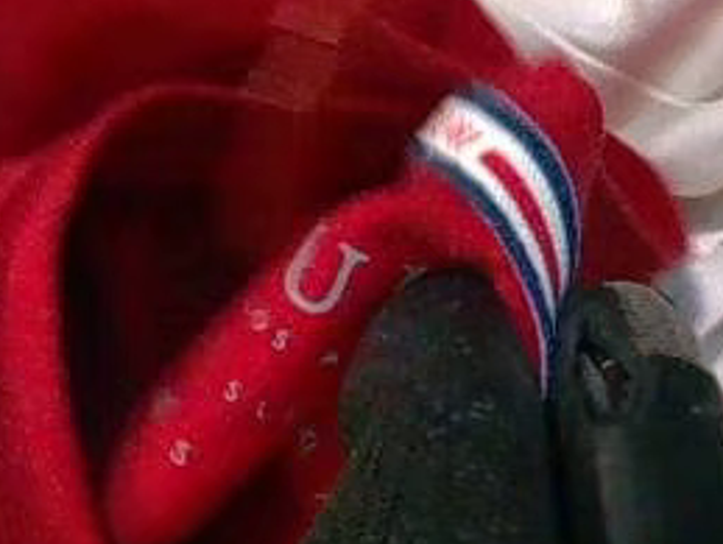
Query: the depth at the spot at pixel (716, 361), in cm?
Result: I'd say 20.5 centimetres.
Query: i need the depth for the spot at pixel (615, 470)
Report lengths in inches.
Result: 2.6 inches.
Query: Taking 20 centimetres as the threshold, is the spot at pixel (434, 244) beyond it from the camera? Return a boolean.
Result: false
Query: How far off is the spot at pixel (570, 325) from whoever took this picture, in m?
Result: About 0.081 metres.
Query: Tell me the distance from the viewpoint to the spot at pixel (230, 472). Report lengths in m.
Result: It's 0.102 metres away.
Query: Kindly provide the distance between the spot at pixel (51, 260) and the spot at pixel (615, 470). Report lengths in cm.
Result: I get 6.8 centimetres.
